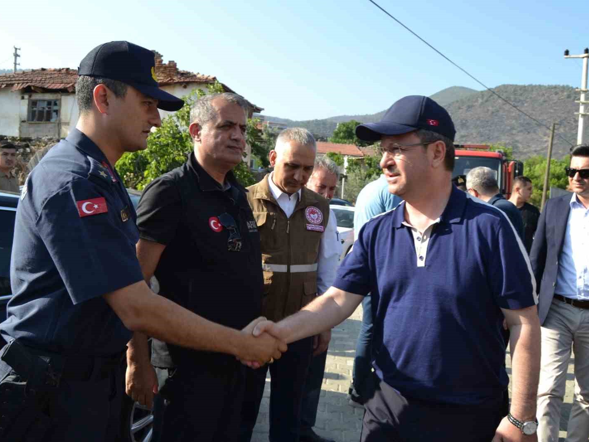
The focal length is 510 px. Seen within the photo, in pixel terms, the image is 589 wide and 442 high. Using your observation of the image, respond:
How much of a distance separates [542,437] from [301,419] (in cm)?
176

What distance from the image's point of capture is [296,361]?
3.19 metres

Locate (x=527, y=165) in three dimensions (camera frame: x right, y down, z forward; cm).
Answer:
(3088, -733, 6665)

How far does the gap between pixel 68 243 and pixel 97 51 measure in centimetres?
81

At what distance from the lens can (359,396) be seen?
463 cm

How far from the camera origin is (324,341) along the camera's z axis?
3.53 m

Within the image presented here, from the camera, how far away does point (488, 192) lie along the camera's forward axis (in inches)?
219

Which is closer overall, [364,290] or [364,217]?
[364,290]

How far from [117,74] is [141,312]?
0.92m

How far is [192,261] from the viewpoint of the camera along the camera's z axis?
2.42m

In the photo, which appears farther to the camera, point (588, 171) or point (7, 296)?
point (588, 171)

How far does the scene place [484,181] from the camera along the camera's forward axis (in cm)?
558

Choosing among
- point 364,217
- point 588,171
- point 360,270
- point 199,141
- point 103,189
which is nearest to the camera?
point 103,189

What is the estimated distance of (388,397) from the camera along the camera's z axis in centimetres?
209

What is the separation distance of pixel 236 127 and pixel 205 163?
0.27 meters

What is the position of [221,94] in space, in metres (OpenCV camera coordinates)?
(-0.41, -0.72, 2.89)

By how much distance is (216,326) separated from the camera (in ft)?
7.21

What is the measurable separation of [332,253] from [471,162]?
35.5ft

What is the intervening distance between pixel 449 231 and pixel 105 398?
4.87 ft

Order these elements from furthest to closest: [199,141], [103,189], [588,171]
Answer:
1. [588,171]
2. [199,141]
3. [103,189]

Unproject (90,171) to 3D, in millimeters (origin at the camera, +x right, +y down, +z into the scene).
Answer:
(-720, -176, 1814)

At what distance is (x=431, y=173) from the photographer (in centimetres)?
212

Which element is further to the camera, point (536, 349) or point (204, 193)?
point (204, 193)
